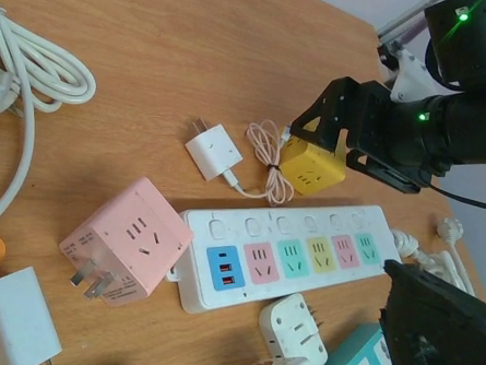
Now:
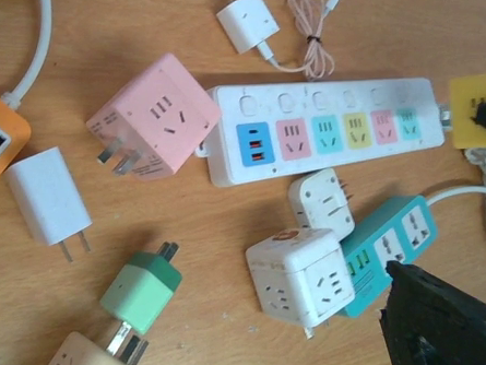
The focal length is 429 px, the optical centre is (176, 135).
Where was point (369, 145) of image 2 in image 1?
[333, 270]
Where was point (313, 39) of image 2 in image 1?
[273, 167]
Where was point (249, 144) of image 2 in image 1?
[219, 268]
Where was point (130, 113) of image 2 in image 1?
[107, 233]
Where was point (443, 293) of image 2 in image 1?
on the gripper
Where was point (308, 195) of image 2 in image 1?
[279, 321]
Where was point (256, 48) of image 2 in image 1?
[222, 175]
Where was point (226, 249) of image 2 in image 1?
out of view
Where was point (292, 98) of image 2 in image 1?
[257, 223]
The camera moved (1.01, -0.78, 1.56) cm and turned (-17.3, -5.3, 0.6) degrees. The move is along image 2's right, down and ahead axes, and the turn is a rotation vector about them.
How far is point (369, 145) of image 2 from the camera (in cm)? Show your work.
Match in image 1: (333, 270)
Lens distortion: small
Without the rotation = (333, 270) rotated by (17.3, 5.3, -0.6) degrees = (372, 137)
Shift in y = 137 - 145 = -8 px, too small to triangulate
Depth ≈ 40.9 cm
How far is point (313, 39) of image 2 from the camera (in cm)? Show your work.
Match in image 1: (273, 167)
Lens distortion: small
Without the rotation = (273, 167) rotated by (17.3, 5.3, -0.6) degrees = (319, 33)
Shift in x = 319 - 313 = 6 px, too small to triangulate
Depth ≈ 41.4 cm
